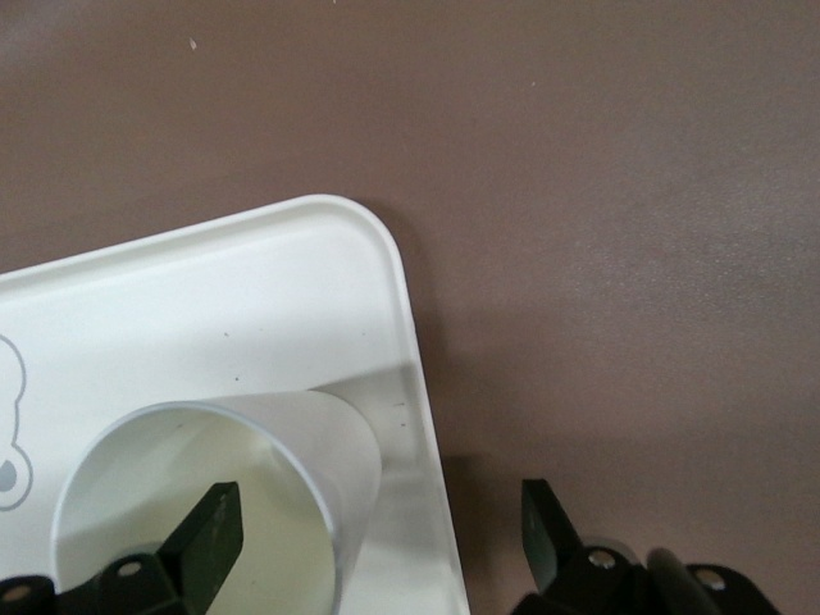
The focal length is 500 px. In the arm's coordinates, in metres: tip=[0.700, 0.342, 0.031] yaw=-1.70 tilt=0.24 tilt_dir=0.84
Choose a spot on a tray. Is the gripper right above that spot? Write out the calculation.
Tray: pixel (274, 297)
Where the gripper would land: (380, 490)
Offset right in the picture ~ -0.051 m
Offset up in the picture ~ 0.067 m
Picture right, in the arm's axes = (cos(yaw), sin(yaw)) = (cos(-1.70), sin(-1.70)) = (-0.129, -0.992)
Picture up, in the arm's axes = (-sin(yaw), cos(yaw)) = (0.992, -0.129)
Move = offset right * picture right + offset up * picture up = -0.051 * (-0.129, -0.992) + 0.067 * (0.992, -0.129) = (0.073, 0.042) m
Goal = tip + move = (0.700, 0.342) + (0.073, 0.042) = (0.773, 0.384) m
Length of the move = sqrt(0.073**2 + 0.042**2) = 0.084 m
Lined up (within 0.02 m)? 0.084 >= 0.02, so no
